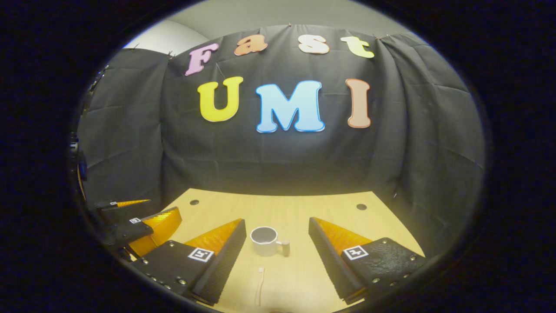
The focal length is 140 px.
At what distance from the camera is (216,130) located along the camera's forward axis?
683mm

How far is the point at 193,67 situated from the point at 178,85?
0.166m

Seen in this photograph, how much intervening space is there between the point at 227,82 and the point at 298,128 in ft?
1.553

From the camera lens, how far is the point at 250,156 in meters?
0.723

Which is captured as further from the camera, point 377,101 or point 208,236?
point 377,101

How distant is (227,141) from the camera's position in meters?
0.703

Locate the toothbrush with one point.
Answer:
(259,285)

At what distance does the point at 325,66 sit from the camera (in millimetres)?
535

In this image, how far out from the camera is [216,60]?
0.547 m

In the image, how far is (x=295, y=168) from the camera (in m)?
0.733

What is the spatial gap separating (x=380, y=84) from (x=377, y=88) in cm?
4.0

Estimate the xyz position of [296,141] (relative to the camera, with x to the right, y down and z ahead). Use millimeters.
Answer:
(88, -104, 684)

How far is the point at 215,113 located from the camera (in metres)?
0.657

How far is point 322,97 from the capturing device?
596 millimetres

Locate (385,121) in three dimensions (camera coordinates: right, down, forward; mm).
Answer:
(610, -250, 601)

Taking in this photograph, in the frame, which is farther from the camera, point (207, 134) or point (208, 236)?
point (207, 134)

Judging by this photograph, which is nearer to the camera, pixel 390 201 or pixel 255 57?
pixel 255 57

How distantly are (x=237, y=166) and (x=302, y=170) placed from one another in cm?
35.9
